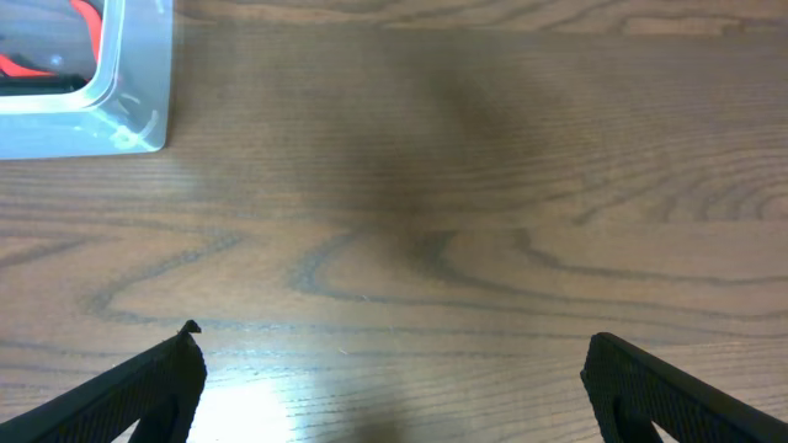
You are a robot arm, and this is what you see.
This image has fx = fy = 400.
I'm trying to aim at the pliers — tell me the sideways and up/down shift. Jog 27.1 centimeters to the left and 4.3 centimeters up.
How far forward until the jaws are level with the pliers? 23.3 centimeters forward.
